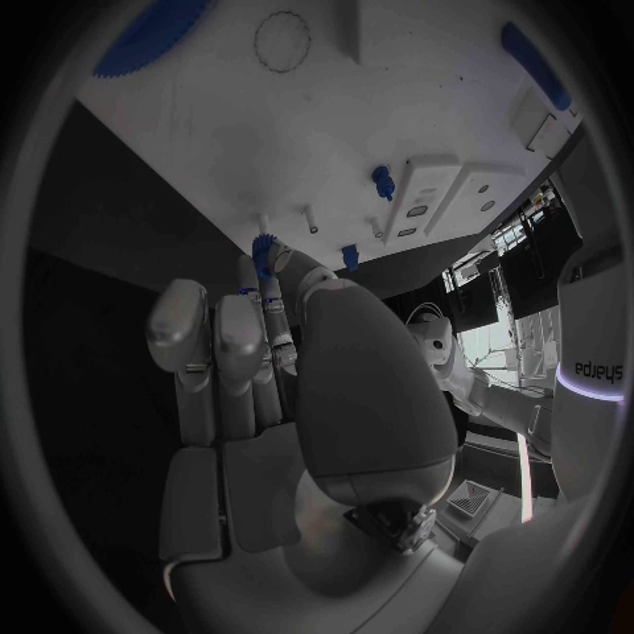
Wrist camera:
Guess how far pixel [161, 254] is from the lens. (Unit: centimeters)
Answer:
About 13.2 centimeters.
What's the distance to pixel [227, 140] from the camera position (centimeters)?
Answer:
Its depth is about 7.1 centimeters.
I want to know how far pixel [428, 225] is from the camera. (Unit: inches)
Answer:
Close to 7.6 inches.
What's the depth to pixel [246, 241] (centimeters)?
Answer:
Around 15.6 centimeters.
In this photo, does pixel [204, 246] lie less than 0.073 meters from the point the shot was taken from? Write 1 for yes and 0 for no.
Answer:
0
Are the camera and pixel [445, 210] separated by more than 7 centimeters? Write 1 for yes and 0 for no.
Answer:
1
